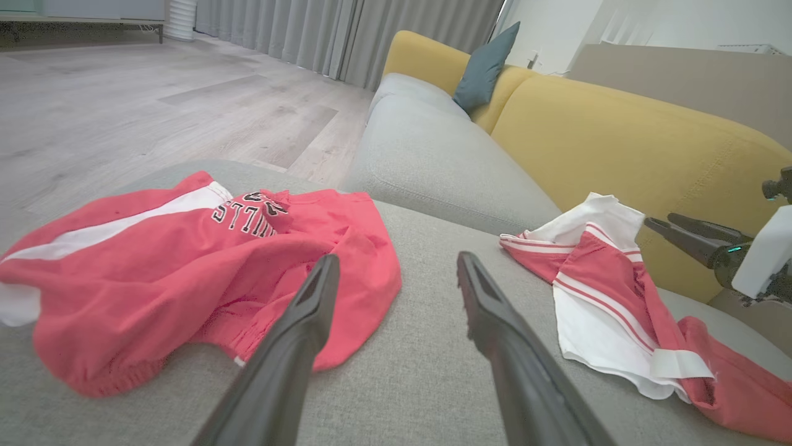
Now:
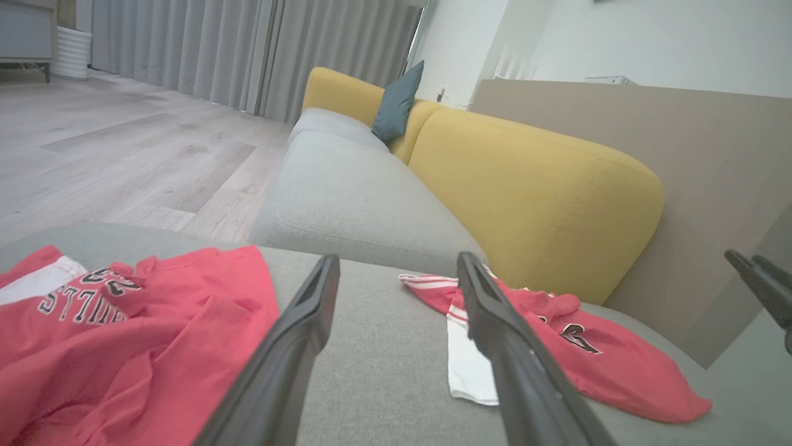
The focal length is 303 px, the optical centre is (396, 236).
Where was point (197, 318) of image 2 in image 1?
[341, 242]
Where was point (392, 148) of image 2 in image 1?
[474, 117]
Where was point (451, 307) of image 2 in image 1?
[559, 274]
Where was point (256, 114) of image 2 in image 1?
[337, 79]
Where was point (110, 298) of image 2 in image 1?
[267, 217]
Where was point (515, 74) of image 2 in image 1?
[626, 39]
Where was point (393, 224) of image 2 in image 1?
[483, 191]
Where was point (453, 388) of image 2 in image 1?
[565, 349]
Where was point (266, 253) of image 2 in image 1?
[374, 201]
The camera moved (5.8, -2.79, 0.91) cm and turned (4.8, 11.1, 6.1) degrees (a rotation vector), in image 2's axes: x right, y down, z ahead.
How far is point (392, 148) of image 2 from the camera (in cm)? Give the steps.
In image 1: (474, 117)
Lens distortion: small
With the camera's turn undone = (474, 117) rotated by (-4.8, -11.1, -6.1) degrees = (401, 144)
Parallax in x = 401 − 392 = 9 px, too small to triangulate
Depth by eye ≈ 192.1 cm
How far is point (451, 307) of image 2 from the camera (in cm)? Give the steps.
In image 1: (559, 274)
Lens distortion: small
With the camera's turn undone = (559, 274) rotated by (-4.8, -11.1, -6.1) degrees = (495, 283)
Parallax in x = 495 − 451 = 44 px
Pixels from centre = 495 − 396 = 99 px
Depth = (focal length × move right − pixels from centre × move ahead) ÷ parallax = (303 × 5.8 − 99 × 0.91) ÷ 44 = (1757.4 − 90.09) ÷ 44 = 1667.31 ÷ 44 = 37.9 cm
